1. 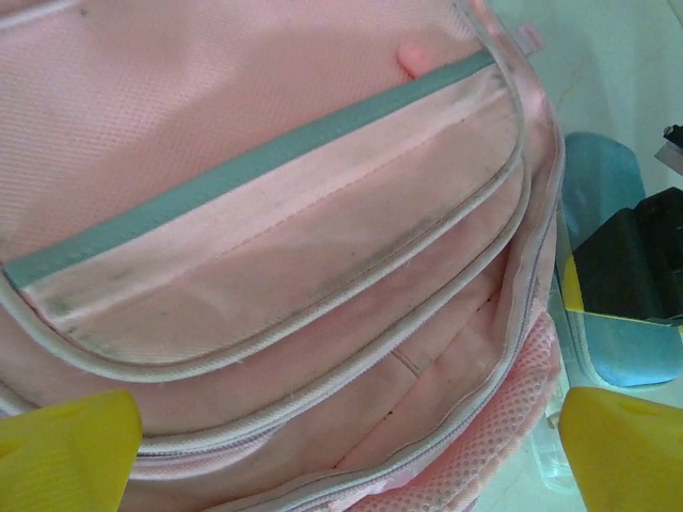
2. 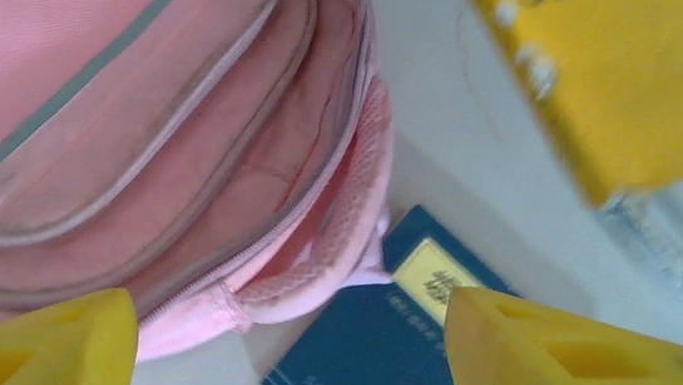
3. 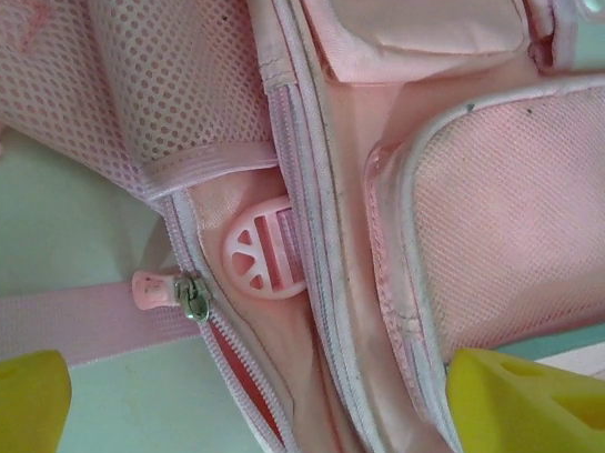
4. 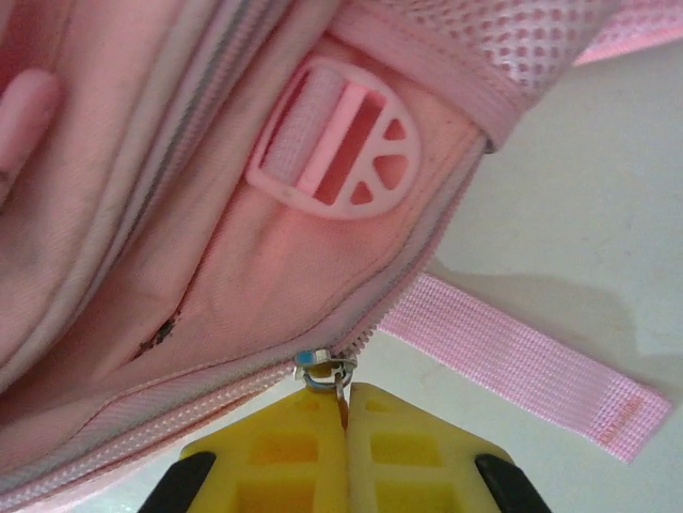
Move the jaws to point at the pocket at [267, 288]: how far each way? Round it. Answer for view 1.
3 cm to the left and 0 cm up

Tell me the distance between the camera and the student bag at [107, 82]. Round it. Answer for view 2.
24 cm

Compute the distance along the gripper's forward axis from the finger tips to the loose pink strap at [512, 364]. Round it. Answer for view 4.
4 cm

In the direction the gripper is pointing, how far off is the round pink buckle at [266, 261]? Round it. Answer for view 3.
6 cm

